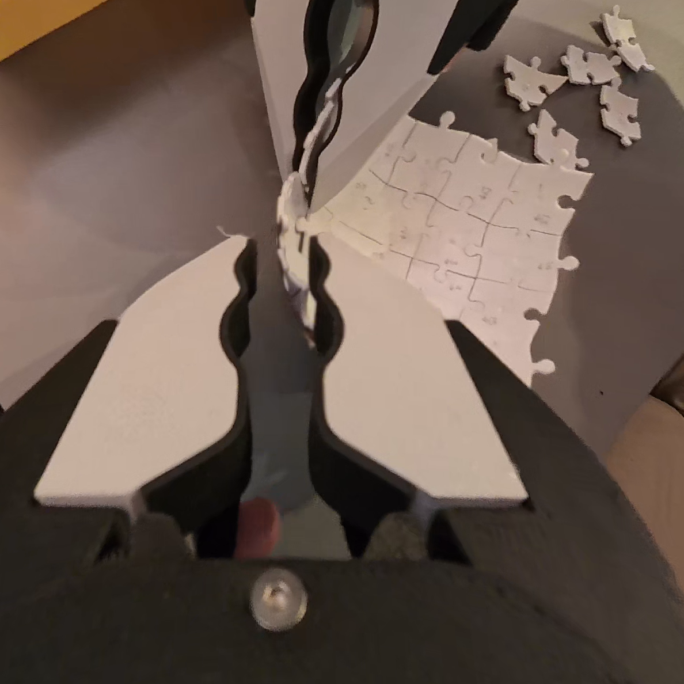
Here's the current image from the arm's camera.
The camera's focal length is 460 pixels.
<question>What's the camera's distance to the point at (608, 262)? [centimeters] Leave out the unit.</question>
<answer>26.8</answer>
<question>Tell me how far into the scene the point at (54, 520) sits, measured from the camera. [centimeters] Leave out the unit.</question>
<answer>5.9</answer>
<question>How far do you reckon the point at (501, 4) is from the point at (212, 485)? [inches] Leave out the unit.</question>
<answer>5.6</answer>
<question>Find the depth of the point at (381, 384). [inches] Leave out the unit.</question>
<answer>3.2</answer>
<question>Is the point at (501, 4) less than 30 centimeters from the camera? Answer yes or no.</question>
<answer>yes</answer>
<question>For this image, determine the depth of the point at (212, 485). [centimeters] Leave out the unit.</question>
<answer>7.2</answer>
